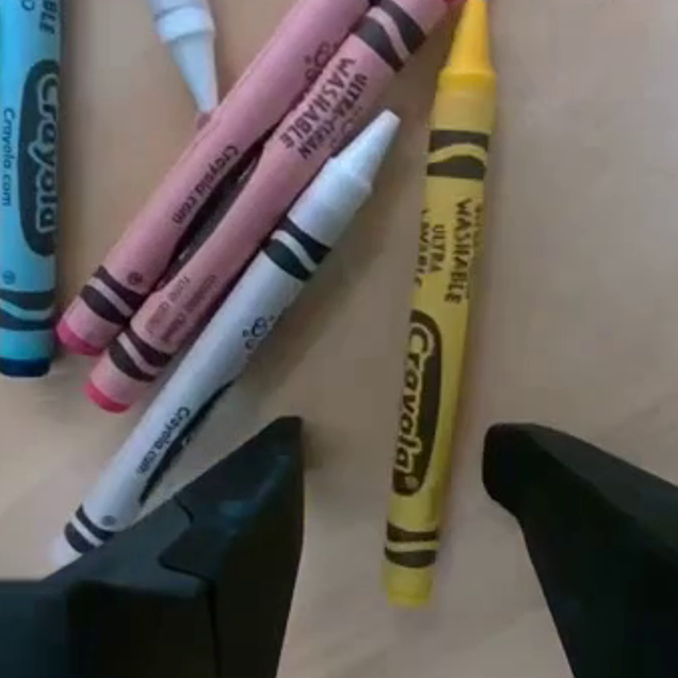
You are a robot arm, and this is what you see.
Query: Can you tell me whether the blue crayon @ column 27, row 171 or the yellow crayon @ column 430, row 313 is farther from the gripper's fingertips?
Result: The blue crayon
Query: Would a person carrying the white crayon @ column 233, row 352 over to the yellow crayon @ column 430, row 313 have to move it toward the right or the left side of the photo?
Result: Right
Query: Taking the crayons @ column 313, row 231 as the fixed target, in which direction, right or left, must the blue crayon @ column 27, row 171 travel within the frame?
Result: Right
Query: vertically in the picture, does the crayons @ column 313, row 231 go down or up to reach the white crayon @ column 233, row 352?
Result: Down
